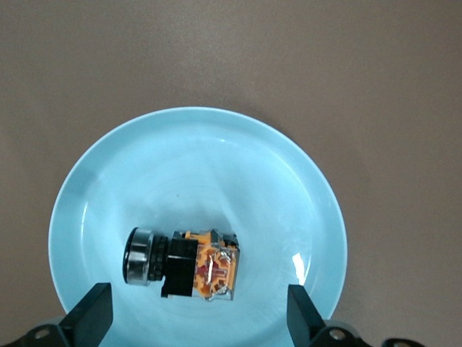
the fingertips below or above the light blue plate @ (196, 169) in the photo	Below.
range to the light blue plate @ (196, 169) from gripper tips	8.0 centimetres.
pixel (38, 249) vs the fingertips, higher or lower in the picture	Higher.
